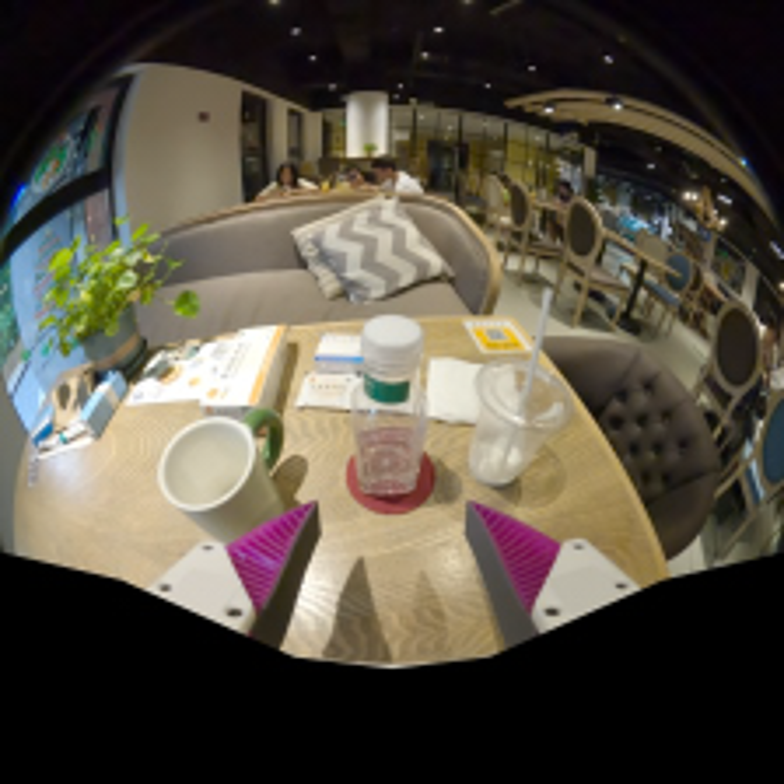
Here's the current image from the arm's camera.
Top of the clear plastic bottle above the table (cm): 16.4
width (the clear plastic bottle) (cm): 5.3
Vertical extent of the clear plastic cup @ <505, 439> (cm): 10.9
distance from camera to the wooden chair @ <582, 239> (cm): 166.7
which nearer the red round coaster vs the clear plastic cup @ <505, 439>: clear plastic cup
